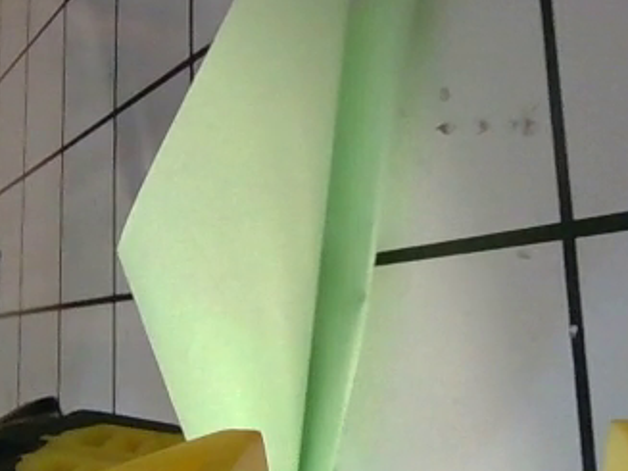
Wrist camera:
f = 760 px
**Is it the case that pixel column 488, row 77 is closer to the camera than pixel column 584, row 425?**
no

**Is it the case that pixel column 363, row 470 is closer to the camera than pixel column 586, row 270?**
no

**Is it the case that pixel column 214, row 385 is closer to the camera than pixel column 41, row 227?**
yes

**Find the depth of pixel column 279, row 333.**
about 211mm

